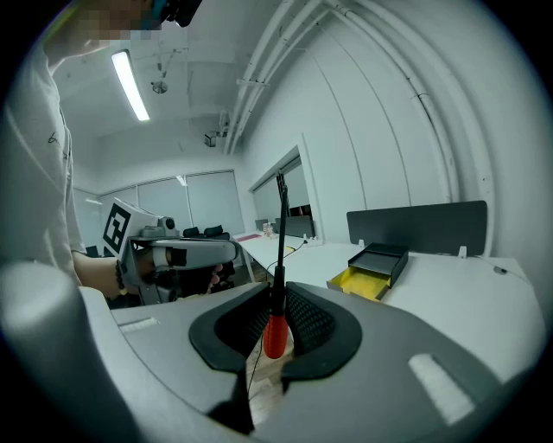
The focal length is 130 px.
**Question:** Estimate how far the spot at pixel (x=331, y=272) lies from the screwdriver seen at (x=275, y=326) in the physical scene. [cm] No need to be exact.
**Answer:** 60 cm

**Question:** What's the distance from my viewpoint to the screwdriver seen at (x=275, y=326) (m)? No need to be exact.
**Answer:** 0.10 m

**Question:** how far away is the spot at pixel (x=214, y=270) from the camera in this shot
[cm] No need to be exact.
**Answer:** 18 cm

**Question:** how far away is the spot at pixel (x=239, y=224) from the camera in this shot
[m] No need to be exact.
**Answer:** 3.12 m

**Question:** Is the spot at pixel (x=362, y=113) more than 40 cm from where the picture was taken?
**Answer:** yes

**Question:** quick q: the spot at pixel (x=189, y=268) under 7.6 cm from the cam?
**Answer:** no

